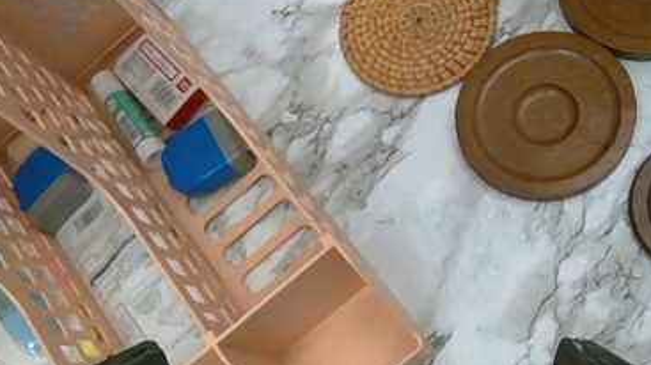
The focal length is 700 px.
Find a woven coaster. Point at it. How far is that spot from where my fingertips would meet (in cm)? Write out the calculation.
Where the fingertips would meet: pixel (361, 356), depth ≈ 14.9 cm
Woven coaster: pixel (417, 16), depth ≈ 46.5 cm
Ahead = object depth - fingertip depth = 46.5 - 14.9 = 31.6 cm
Right of the fingertips ≈ 2.2 cm
Down from the fingertips ≈ -18.8 cm
Total distance = sqrt(ahead^2 + right^2 + down^2) = sqrt(31.6^2 + 2.2^2 + (-18.8)^2) = 36.8 cm
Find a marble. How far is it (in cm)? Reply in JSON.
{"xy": [501, 277], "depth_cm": 42.2}
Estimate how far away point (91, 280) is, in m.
0.470
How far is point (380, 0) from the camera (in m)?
0.474
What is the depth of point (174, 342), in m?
0.445
